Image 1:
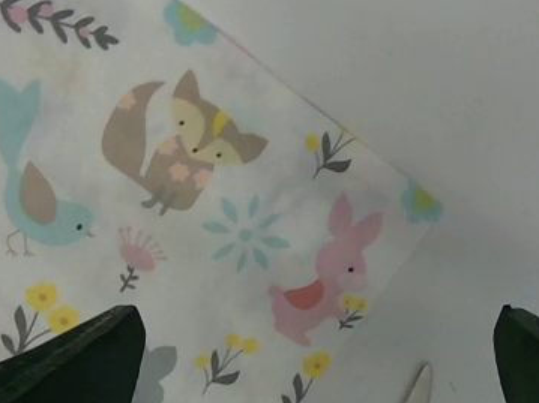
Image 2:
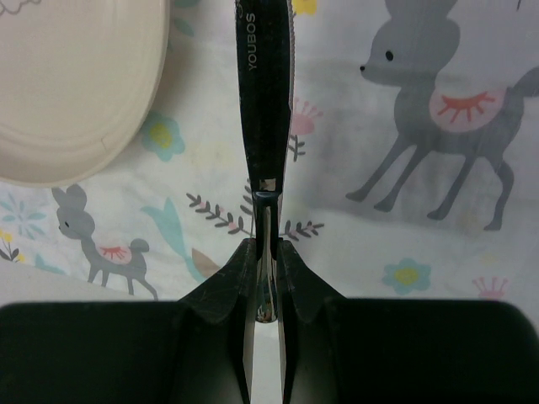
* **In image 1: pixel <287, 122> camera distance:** 28.6 centimeters.
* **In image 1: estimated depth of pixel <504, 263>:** 30.7 centimeters.
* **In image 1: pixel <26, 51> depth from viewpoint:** 27.1 centimeters.
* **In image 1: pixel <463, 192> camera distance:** 30.0 centimeters.
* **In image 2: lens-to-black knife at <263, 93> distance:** 9.5 centimeters.
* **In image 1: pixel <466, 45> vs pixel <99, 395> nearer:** Pixel <99, 395>.
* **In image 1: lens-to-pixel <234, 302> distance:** 29.7 centimeters.
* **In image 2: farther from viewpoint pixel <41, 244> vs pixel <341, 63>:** Pixel <41, 244>.
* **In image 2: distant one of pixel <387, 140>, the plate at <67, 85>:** The plate at <67, 85>.
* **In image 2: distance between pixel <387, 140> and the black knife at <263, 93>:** 7.5 centimeters.
